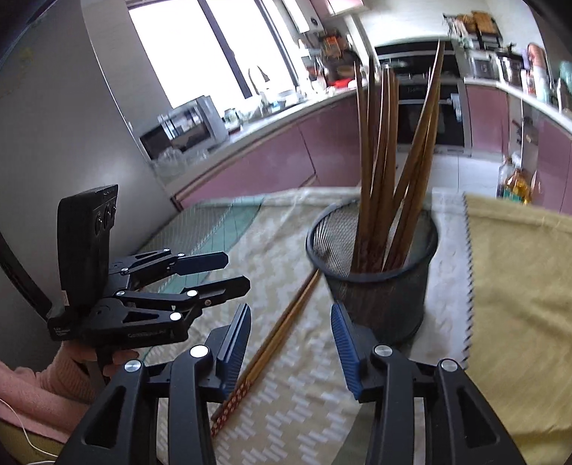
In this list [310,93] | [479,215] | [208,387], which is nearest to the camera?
[208,387]

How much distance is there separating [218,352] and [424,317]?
0.17 m

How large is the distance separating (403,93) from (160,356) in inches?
93.55

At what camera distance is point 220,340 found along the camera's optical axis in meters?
0.09

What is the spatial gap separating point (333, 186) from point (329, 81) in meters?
1.42

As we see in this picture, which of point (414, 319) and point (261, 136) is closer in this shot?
point (414, 319)

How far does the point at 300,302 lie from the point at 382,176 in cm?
14.9

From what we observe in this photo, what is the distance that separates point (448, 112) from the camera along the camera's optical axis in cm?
146.7

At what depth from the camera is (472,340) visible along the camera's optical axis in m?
0.13

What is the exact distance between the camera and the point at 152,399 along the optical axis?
0.06m

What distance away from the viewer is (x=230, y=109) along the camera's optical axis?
1.39 m

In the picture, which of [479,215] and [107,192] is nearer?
[107,192]

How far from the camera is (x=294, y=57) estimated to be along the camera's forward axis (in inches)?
71.13

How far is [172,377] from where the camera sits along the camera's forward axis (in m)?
0.06

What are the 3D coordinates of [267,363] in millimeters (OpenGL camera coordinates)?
(-18, -122, -189)

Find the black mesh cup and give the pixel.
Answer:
(378, 278)

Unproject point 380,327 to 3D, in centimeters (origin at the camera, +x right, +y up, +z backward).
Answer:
(6.8, -6.7, -14.3)

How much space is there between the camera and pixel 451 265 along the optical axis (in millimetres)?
188

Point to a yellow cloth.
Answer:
(524, 311)
